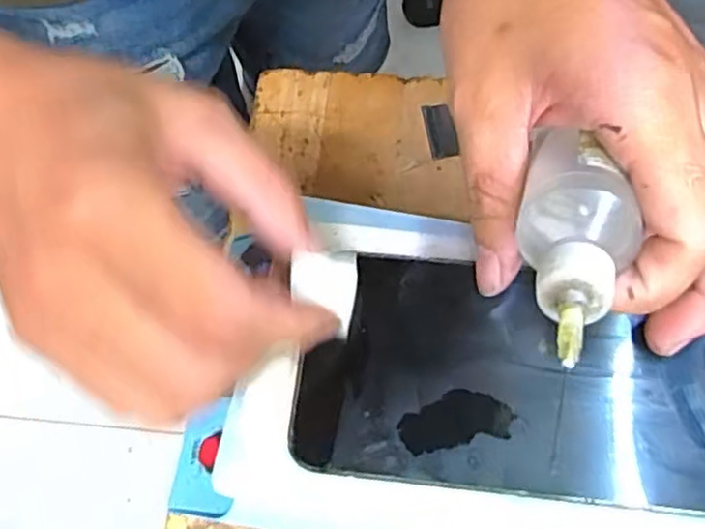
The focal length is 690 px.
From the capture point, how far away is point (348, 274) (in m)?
0.231

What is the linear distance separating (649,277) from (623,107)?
0.047 meters

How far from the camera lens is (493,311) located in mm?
235

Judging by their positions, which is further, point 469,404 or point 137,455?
point 137,455

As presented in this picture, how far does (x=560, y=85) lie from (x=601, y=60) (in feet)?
0.046

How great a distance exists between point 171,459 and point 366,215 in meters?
0.879

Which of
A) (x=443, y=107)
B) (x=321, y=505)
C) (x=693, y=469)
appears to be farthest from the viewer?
(x=443, y=107)

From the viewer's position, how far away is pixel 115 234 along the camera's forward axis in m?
0.184

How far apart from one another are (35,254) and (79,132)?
0.117ft

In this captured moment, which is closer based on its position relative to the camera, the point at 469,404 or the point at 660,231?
the point at 660,231

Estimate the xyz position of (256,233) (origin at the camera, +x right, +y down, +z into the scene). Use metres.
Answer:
(-0.031, -0.010, 0.228)

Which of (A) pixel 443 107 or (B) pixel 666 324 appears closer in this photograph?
(B) pixel 666 324

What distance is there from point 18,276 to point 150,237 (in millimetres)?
45

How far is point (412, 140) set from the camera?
420mm

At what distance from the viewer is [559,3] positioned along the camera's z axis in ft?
0.646

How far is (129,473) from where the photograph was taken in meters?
1.035

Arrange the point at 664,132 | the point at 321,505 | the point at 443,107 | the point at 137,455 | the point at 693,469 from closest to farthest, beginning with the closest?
1. the point at 664,132
2. the point at 693,469
3. the point at 321,505
4. the point at 443,107
5. the point at 137,455

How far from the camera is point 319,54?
0.688m

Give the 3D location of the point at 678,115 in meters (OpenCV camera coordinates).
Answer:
(0.088, -0.040, 0.181)

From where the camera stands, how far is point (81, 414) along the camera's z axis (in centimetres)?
117.4

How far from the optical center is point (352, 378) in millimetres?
229

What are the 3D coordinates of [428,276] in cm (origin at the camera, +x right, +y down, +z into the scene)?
(2.7, 0.4, 24.3)

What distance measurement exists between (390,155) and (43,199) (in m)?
0.258
